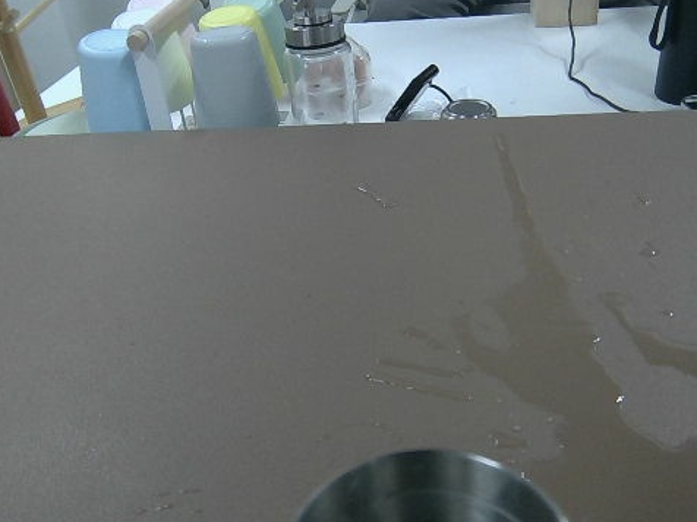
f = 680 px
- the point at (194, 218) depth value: 43.5 cm
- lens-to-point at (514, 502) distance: 11.4 cm
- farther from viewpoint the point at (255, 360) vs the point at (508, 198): The point at (508, 198)
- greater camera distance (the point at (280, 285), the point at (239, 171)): The point at (239, 171)
